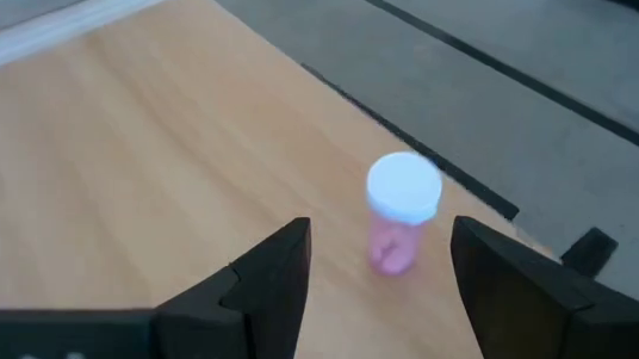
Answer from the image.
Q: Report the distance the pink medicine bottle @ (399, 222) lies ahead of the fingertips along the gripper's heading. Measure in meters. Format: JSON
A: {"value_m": 0.027}
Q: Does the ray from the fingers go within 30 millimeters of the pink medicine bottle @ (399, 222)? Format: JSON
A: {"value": true}
